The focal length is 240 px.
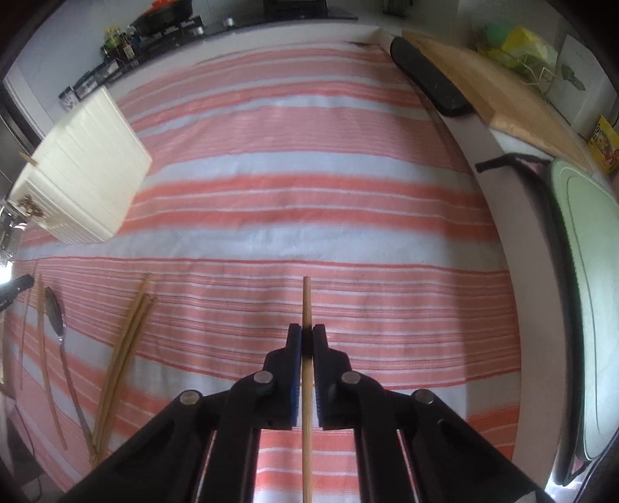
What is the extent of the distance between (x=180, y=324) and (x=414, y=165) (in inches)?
9.22

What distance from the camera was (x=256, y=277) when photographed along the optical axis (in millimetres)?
159

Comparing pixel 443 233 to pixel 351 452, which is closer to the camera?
pixel 351 452

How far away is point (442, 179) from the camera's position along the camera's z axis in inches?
7.08

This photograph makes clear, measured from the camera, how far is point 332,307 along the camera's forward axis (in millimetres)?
148

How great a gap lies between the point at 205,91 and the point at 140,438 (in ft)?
1.38

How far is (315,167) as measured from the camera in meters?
0.19

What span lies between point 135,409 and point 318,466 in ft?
0.47

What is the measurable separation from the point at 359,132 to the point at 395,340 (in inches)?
7.55

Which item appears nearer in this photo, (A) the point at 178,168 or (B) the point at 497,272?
(B) the point at 497,272

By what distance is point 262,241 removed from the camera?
168mm

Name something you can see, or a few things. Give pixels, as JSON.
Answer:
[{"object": "pale green tray", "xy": [592, 309]}, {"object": "wooden board", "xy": [498, 88]}]

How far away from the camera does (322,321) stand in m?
0.14

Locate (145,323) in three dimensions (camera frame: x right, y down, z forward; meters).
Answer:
(-0.125, 0.044, 0.152)

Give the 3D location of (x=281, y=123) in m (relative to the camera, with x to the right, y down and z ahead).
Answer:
(-0.025, -0.151, 0.215)

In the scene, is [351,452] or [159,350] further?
[159,350]

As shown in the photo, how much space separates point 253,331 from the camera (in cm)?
14.5

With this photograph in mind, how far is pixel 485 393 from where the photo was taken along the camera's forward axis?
0.371 ft
